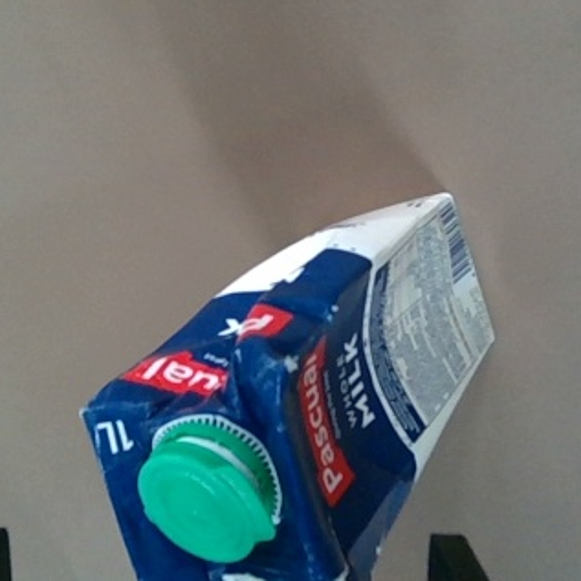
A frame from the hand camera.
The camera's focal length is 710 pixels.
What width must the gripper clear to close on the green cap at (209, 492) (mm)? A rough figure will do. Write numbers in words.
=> thirty-one millimetres
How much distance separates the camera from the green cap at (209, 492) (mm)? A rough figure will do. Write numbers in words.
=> one hundred forty-eight millimetres
